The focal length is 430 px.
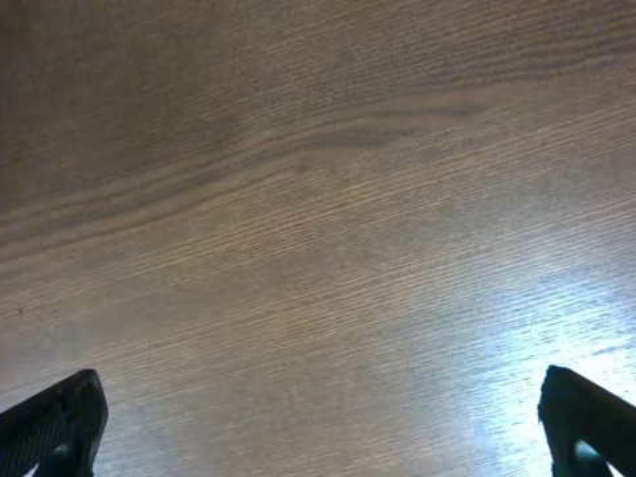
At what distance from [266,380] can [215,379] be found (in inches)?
1.22

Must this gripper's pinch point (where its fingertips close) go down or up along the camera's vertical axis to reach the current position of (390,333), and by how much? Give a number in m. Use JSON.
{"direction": "down", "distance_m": 0.020}

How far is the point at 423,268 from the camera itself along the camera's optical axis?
24.4 cm

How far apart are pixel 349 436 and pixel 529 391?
10.8cm

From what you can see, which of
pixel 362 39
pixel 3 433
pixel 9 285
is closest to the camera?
pixel 3 433

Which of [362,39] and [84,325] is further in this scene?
[84,325]

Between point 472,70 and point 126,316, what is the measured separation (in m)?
0.241

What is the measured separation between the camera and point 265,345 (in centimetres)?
25.2

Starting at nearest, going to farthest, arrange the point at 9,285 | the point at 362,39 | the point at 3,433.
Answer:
the point at 3,433
the point at 362,39
the point at 9,285

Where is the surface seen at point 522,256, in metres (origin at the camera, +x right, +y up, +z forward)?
(0.114, -0.010, 0.241)

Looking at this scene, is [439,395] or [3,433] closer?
[3,433]

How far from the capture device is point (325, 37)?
0.763 feet

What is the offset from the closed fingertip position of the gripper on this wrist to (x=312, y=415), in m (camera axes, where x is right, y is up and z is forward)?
(-0.002, -0.071, 0.160)

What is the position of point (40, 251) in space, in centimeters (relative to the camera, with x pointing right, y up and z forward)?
(-16.5, -0.7, 25.1)

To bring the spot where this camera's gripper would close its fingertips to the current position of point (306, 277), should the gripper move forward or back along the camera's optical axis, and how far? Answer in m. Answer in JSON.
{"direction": "forward", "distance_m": 0.152}

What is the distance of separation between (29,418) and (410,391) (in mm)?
215

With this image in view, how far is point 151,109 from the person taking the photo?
0.240 meters

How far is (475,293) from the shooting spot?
244 mm

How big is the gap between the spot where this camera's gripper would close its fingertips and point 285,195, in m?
0.159

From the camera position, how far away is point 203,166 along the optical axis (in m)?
0.242

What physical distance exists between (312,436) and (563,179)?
205mm

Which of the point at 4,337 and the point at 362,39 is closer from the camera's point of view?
the point at 362,39

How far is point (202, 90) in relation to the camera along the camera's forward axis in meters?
0.238

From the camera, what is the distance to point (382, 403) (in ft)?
0.829

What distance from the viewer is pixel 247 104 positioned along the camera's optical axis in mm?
238

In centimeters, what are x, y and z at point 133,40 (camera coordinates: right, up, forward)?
(-10.3, 11.1, 23.6)

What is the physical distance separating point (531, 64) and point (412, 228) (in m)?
0.108
